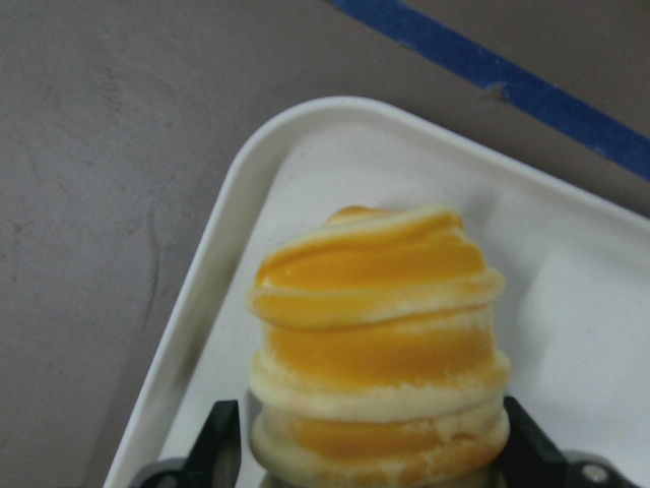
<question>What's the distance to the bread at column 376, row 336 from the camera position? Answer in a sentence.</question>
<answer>Relative to the camera, the bread at column 376, row 336 sits at a depth of 10.1 centimetres.</answer>
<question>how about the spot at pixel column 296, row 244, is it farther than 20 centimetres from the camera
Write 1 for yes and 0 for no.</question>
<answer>0</answer>
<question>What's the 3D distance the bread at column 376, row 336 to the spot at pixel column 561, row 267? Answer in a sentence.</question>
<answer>The distance separating the bread at column 376, row 336 and the spot at pixel column 561, row 267 is roughly 6.7 centimetres.</answer>
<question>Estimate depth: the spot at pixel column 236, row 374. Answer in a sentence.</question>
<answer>From the viewpoint of this photo, the spot at pixel column 236, row 374 is 14.9 centimetres away.</answer>
